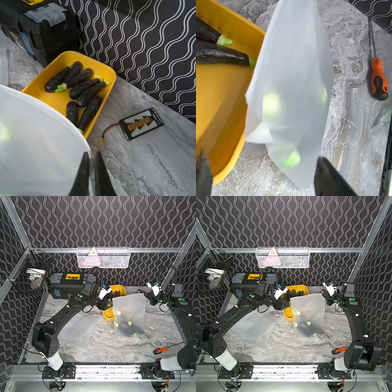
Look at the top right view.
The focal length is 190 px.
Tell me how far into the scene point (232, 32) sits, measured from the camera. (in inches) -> 13.1in
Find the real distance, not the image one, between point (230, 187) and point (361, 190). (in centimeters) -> 24.8cm
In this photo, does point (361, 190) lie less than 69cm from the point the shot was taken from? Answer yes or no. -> Yes
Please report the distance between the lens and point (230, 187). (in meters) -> 0.308m
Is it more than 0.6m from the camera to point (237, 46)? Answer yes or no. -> No
